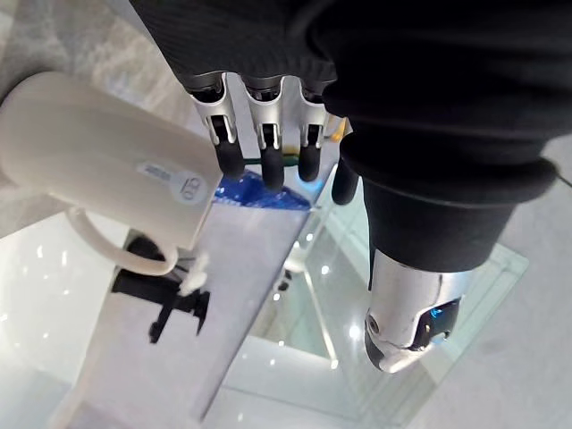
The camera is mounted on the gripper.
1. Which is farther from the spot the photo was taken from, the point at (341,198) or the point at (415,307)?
point at (341,198)
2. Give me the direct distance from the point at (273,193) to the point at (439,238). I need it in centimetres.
13.2
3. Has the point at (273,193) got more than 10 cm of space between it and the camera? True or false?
true
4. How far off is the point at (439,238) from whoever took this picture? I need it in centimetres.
7.7
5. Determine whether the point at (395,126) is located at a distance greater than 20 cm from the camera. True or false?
false
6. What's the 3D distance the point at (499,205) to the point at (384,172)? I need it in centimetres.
2.8
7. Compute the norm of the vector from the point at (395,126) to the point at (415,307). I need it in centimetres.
7.8
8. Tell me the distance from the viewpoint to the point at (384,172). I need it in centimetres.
6.8
